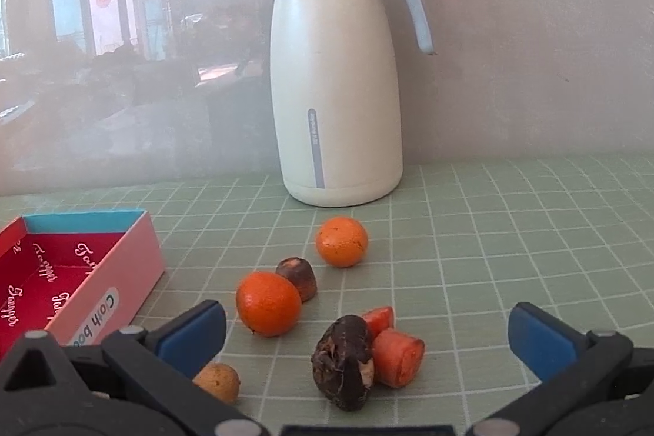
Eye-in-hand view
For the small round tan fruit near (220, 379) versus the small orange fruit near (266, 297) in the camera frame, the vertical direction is down.
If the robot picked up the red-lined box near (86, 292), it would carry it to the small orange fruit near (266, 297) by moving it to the right in the frame.
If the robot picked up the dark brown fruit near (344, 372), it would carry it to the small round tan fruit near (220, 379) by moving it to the left in the frame.
